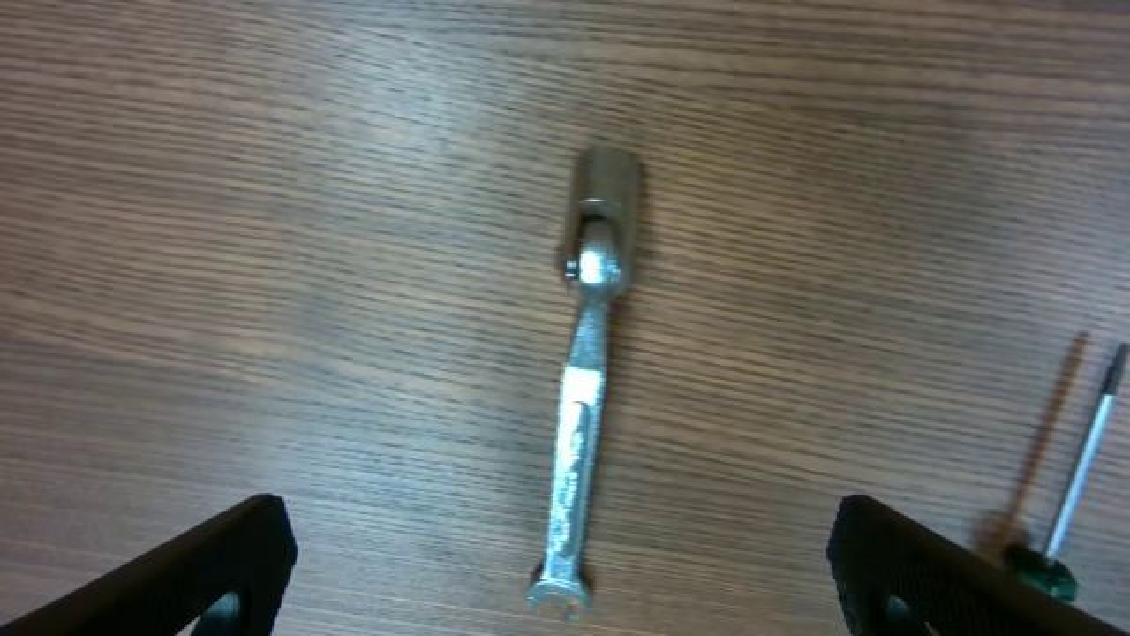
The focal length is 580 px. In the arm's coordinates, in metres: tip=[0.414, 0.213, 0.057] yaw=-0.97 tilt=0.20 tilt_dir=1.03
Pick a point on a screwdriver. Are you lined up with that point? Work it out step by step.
Screwdriver: pixel (1033, 566)
Going straight down, the gripper lands at: (579, 402)
Offset right in the image: about 0.128 m
Offset up in the image: about -0.052 m
Image right, in the arm's axes = (cos(yaw), sin(yaw)) = (cos(-0.97), sin(-0.97)) = (0.565, -0.825)
Image up, in the arm's axes = (-sin(yaw), cos(yaw)) = (0.825, 0.565)
Move = offset right * image right + offset up * image up = 0.128 * (0.565, -0.825) + (-0.052) * (0.825, 0.565) = (0.029, -0.135) m
Goal = tip + move = (0.414, 0.213) + (0.029, -0.135) = (0.443, 0.078) m
Distance to move = sqrt(0.029^2 + (-0.135)^2) = 0.138 m
Lined up (within 0.02 m)? 0.138 >= 0.02, so no
